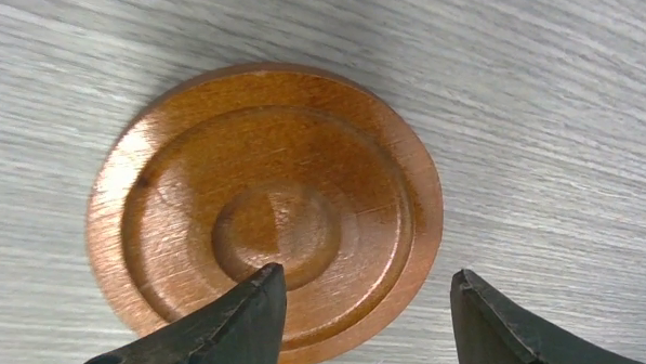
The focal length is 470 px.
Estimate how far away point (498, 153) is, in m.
0.17
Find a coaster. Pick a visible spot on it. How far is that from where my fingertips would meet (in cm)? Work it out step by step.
Where the fingertips would meet: at (366, 276), depth ≈ 14.9 cm
Coaster: at (268, 169), depth ≈ 13.9 cm
Forward = object depth − fingertip depth = 13.9 − 14.9 = -1.0 cm
Right of the fingertips ≈ -2.9 cm
Down from the fingertips ≈ -3.3 cm
Distance = √(forward² + right² + down²) = √((-1.0)² + (-2.9)² + (-3.3)²) = 4.5 cm
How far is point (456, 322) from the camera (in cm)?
13.8
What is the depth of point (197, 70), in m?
0.13
